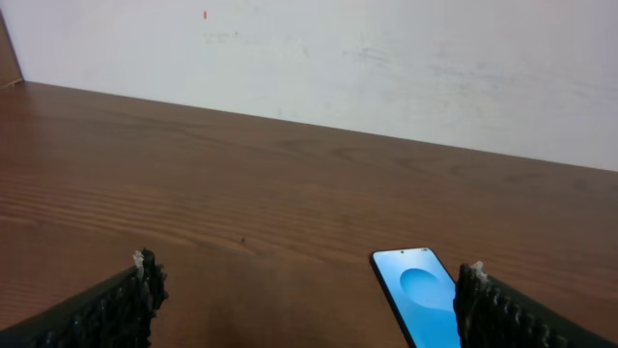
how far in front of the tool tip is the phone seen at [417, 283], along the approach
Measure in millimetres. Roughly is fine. 156 millimeters
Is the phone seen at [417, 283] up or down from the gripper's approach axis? down
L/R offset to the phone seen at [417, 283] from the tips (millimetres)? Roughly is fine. 104 millimeters to the right
